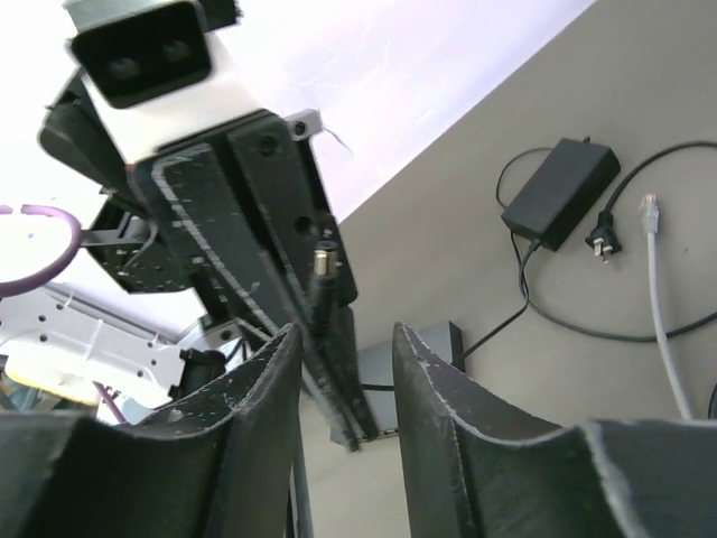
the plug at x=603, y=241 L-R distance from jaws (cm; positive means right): +22.2
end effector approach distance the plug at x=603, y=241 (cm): 18.9
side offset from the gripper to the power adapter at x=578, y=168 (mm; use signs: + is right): +217
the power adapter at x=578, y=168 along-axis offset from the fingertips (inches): 10.5
